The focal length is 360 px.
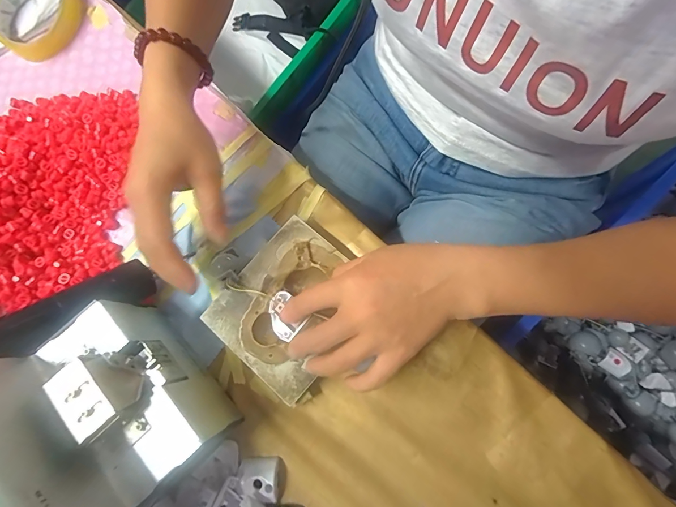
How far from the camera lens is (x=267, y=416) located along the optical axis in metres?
0.297

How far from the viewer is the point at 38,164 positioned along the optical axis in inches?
13.45

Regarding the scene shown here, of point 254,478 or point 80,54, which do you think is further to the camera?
point 80,54

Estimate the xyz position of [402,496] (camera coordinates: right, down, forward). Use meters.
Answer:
(0.049, 0.184, 0.275)

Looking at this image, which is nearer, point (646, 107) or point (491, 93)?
point (646, 107)

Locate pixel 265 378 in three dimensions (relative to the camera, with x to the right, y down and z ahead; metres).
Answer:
(-0.057, 0.098, 0.284)

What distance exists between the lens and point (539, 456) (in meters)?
0.276

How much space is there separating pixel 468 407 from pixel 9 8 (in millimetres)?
625

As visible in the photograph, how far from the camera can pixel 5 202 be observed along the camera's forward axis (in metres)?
0.333

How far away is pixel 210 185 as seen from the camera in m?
0.255

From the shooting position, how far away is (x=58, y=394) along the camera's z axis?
0.217 m

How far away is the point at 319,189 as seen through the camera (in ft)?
1.102

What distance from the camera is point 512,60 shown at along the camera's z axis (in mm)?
197

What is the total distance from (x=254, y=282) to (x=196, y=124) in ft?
0.415

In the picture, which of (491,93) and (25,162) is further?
(25,162)

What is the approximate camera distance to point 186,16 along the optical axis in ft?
0.896

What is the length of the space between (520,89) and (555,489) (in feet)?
0.924

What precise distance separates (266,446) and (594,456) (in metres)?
0.252

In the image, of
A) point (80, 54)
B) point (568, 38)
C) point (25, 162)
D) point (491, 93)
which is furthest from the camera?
point (80, 54)

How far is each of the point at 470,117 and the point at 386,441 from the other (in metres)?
0.274

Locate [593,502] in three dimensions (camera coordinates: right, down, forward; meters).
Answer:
(0.187, 0.182, 0.267)

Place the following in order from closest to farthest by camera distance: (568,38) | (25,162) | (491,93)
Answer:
(568,38) → (491,93) → (25,162)

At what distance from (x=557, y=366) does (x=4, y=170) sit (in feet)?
2.280
